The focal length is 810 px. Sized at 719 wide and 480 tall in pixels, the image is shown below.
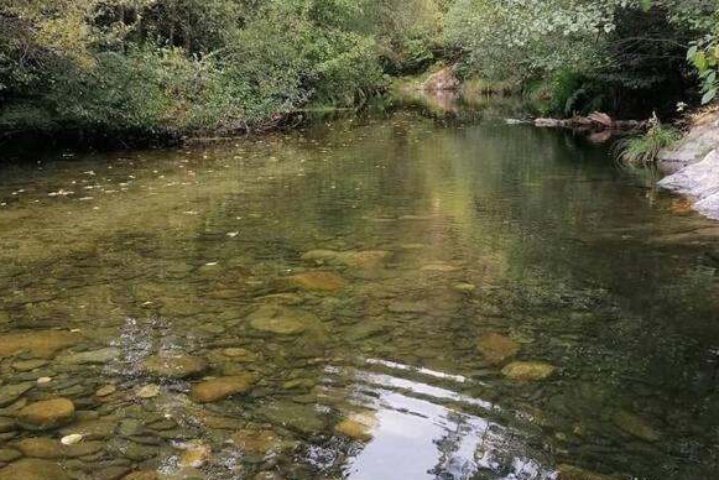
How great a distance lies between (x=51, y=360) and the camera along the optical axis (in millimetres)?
6221

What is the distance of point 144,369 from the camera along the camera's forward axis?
6040 mm

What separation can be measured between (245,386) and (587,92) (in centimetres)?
2246

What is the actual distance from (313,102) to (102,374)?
84.2 ft

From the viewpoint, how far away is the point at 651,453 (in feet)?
15.1

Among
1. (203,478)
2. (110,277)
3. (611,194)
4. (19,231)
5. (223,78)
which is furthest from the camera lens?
(223,78)

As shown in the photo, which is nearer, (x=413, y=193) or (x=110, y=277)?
(x=110, y=277)

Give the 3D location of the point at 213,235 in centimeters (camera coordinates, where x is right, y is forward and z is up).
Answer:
(-186, 1043, 5)

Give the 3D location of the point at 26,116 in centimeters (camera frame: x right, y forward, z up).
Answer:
(-703, 1750, 260)

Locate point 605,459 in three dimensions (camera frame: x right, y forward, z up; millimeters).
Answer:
(1411, 4552, -1259)

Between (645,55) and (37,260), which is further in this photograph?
(645,55)

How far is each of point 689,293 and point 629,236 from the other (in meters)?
2.57

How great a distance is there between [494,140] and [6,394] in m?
18.6

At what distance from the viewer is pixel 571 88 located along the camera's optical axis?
26542mm

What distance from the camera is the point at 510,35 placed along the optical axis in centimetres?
2195

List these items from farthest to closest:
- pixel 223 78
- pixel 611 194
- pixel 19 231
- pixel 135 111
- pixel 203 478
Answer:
pixel 223 78, pixel 135 111, pixel 611 194, pixel 19 231, pixel 203 478

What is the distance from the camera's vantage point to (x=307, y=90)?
29.0m

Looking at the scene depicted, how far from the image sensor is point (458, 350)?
6298 millimetres

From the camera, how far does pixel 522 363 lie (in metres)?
6.02

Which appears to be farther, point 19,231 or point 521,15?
point 521,15

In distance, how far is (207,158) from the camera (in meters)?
18.3

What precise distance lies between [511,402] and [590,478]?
103 cm

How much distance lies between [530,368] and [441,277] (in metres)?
2.49
